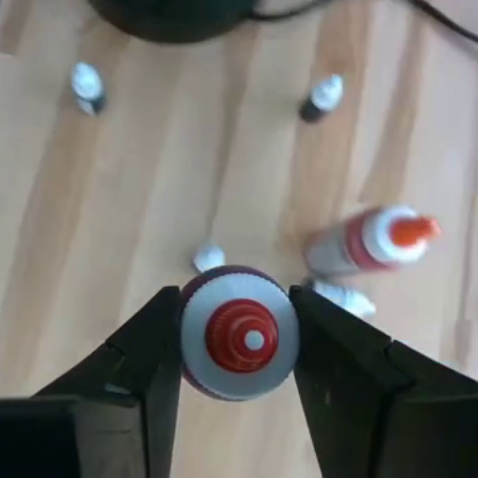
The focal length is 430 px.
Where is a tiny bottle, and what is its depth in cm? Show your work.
Pixel: (380, 239)
Opposite edges: (367, 210), (376, 270)
Apparent size = √((376 − 367)² + (270 − 210)²) = 61 px
Actual size ≈ 3.2 cm
Depth = focal length × actual size / apparent size = 430 × 3.2 / 61 = 22.6 cm
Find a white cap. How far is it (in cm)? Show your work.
Pixel: (88, 86)
Opposite edges: (86, 64), (86, 98)
Apparent size = 98 − 64 = 34 px
Actual size ≈ 2.2 cm
Depth = focal length × actual size / apparent size = 430 × 2.2 / 34 = 27.8 cm
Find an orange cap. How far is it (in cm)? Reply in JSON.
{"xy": [412, 230], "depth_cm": 20.2}
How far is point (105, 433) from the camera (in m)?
0.04
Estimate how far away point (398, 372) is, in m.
0.07
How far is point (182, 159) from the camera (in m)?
0.30
